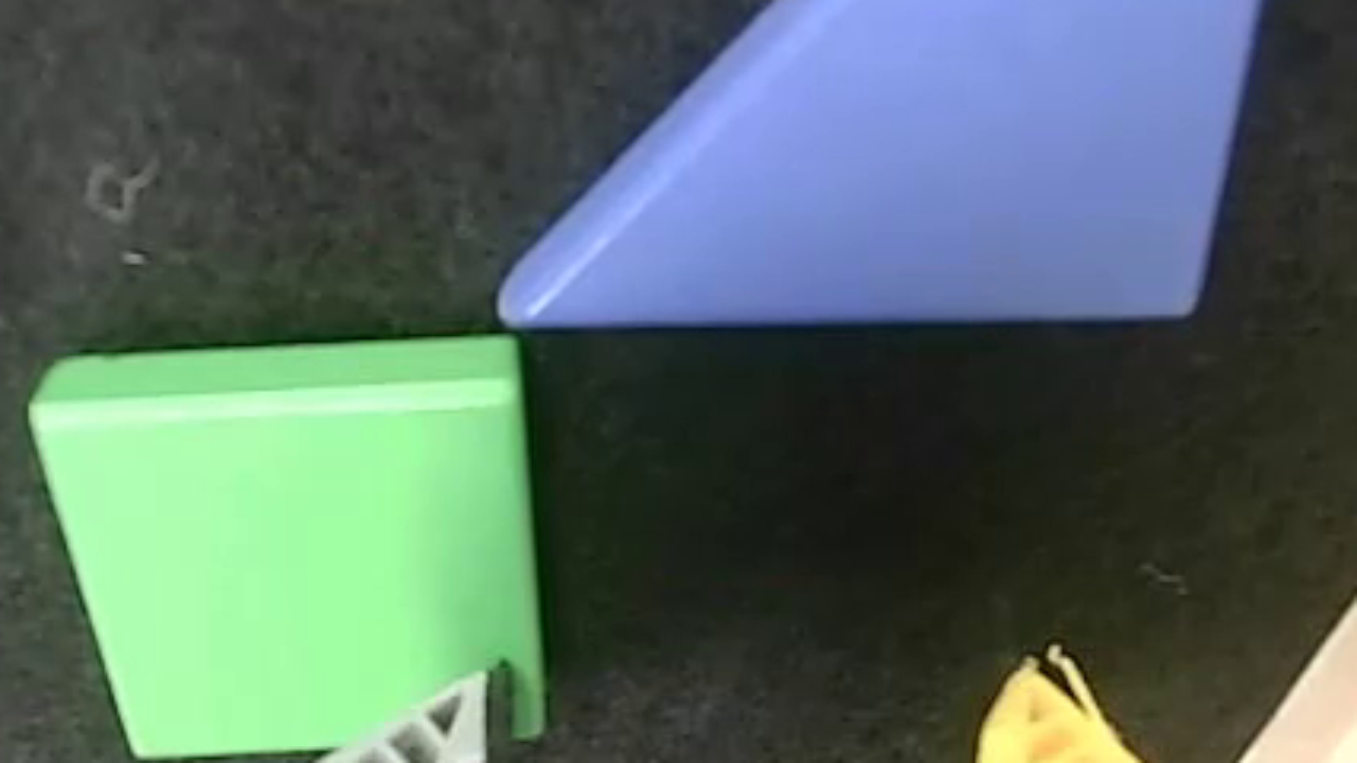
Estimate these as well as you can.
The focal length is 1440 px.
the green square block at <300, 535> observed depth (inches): 4
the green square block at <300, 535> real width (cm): 4
